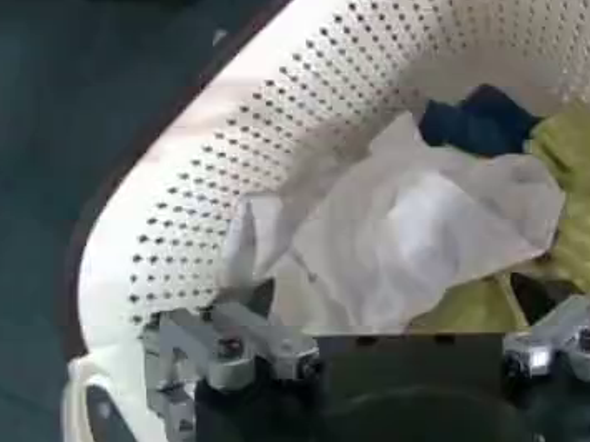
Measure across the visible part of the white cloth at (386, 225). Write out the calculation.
Real span ≈ 12.1 cm
Opposite edges: (354, 165), (430, 308)
Span in pixels = √((430 - 354)² + (308 - 165)²) = 162 px
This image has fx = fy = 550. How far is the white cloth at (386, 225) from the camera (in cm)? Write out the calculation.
Depth = focal length × real span / span in pixels = 550 × 12.1 / 162 = 41.1 cm
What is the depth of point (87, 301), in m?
0.34
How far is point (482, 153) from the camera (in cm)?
47.6
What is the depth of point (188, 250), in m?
0.42
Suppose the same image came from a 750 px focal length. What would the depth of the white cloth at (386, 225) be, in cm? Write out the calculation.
Depth = focal length × real span / span in pixels = 750 × 12.1 / 162 = 56.0 cm
